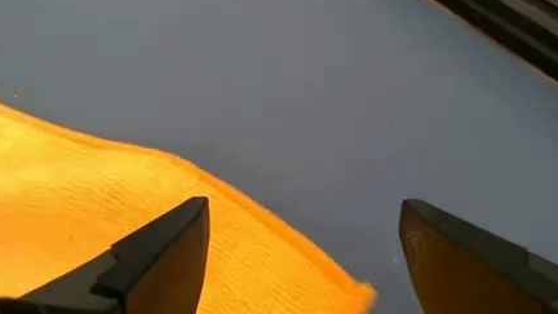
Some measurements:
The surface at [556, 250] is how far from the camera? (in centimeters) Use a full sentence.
The surface at [556, 250] is at a depth of 16 centimeters.
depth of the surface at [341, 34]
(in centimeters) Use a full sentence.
The depth of the surface at [341, 34] is 23 centimeters.
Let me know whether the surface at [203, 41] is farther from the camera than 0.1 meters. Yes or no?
Yes.
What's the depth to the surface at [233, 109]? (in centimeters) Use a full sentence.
Measured from the camera, the surface at [233, 109] is 22 centimeters away.
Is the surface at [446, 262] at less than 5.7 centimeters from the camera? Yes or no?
No.
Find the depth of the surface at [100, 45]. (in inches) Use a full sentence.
The surface at [100, 45] appears at a camera distance of 10 inches.
